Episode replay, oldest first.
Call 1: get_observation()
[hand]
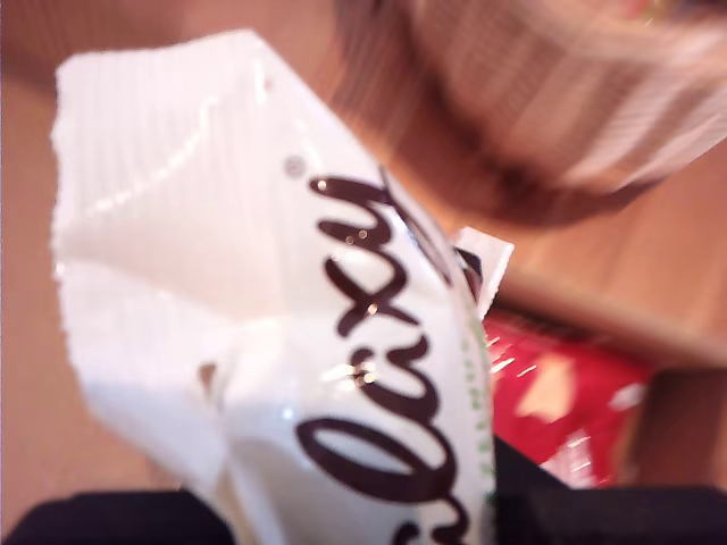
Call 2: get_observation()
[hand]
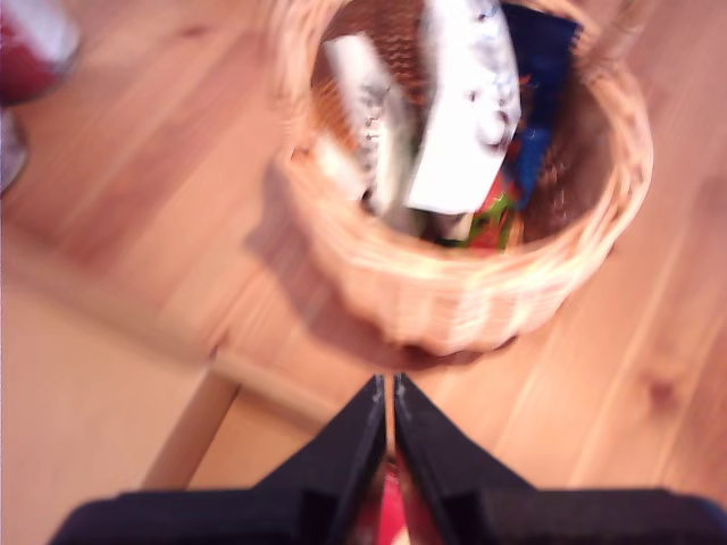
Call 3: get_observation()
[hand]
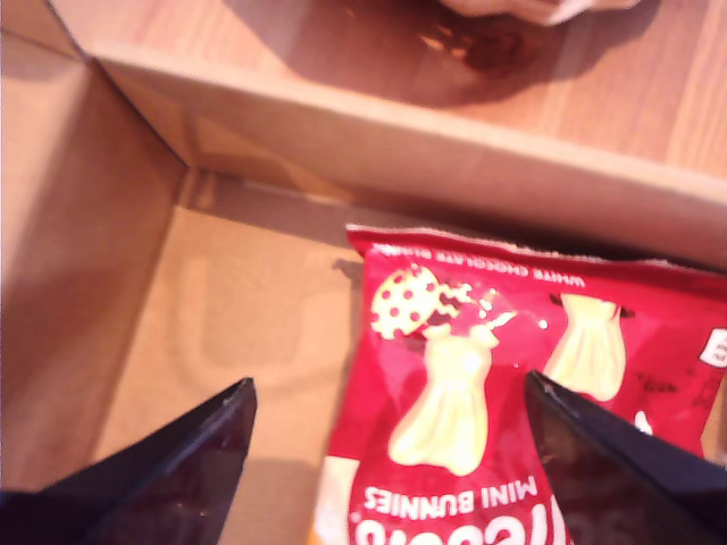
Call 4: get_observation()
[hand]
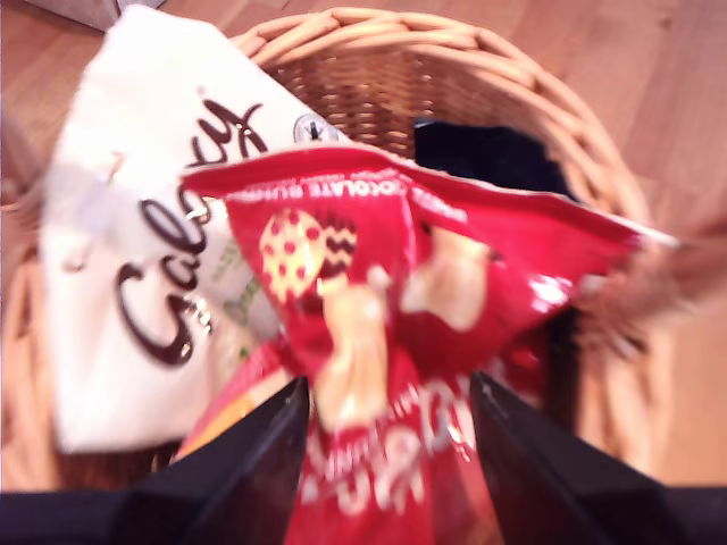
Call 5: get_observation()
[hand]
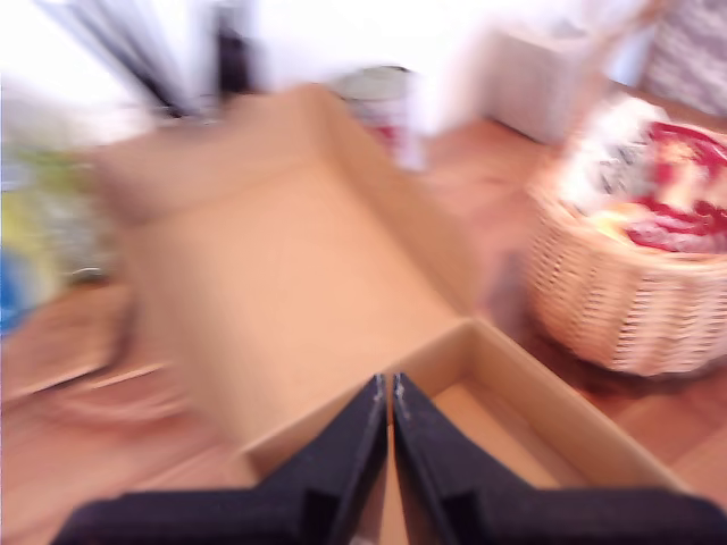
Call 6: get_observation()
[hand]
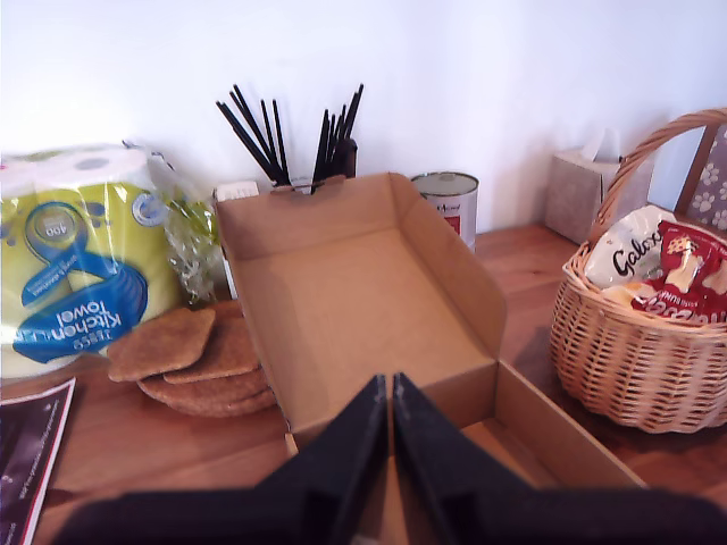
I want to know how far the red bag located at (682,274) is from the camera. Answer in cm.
44.0
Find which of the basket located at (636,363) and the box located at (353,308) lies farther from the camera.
box
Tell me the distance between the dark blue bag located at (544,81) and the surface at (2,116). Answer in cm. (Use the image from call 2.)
37.8
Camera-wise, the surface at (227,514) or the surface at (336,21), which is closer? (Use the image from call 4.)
surface at (227,514)
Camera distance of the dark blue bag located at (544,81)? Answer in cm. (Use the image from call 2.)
29.3
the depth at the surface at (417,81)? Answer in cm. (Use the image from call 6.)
70.1
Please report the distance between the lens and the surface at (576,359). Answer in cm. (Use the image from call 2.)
33.5
